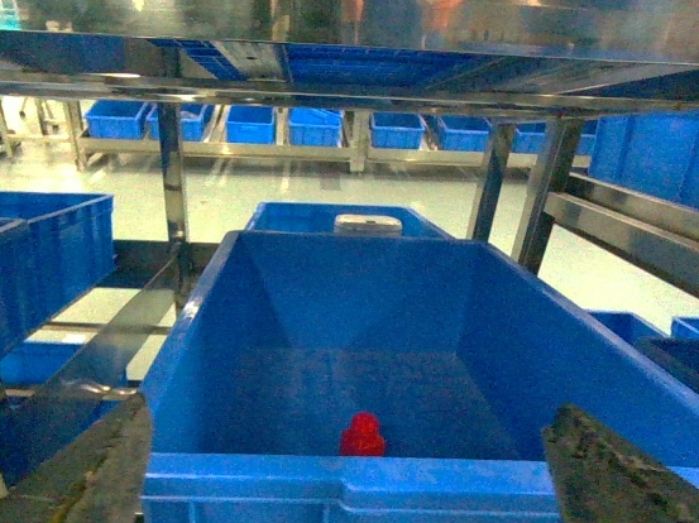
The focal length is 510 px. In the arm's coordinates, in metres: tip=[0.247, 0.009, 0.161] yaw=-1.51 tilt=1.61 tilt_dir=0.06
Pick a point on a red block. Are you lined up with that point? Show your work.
Red block: at (364, 433)
Going straight down, the gripper lands: below the image
Gap right in the image ≈ 0.051 m
Gap up in the image ≈ 0.277 m
Image right, in the arm's axes = (cos(yaw), sin(yaw)) = (cos(-1.51), sin(-1.51)) = (0.061, -0.998)
Image up, in the arm's axes = (-sin(yaw), cos(yaw)) = (0.998, 0.061)
Move = gap right × image right + gap up × image up = 0.051 × (0.061, -0.998) + 0.277 × (0.998, 0.061) = (0.280, -0.034) m
New position = tip + move = (0.247, 0.009) + (0.280, -0.034) = (0.527, -0.025) m
Distance to move = √(0.280² + (-0.034)²) = 0.282 m
Lined up (within 0.02 m)? 0.282 ≥ 0.02, so no
